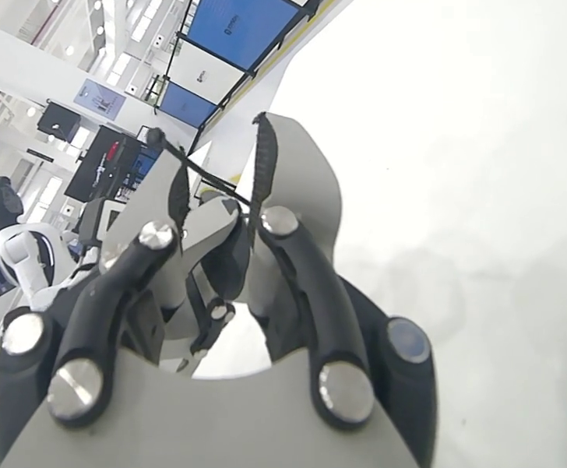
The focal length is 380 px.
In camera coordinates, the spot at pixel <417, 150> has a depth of 10.5 inches.
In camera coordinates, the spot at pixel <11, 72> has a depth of 156.9 inches.
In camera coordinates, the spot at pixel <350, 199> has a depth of 12.6 inches.
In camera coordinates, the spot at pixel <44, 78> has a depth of 163.8 inches.
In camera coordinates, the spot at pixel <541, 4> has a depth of 8.5 inches.
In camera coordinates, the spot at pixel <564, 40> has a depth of 7.8 inches.
